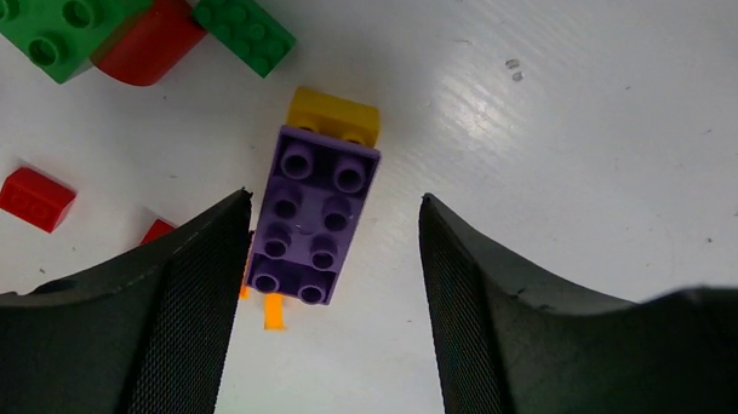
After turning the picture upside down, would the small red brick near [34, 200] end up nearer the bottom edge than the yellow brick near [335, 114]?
No

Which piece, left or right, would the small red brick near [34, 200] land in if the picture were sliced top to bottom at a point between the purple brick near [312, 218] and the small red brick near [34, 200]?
Left

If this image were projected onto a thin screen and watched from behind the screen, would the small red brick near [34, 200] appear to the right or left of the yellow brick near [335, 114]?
Right

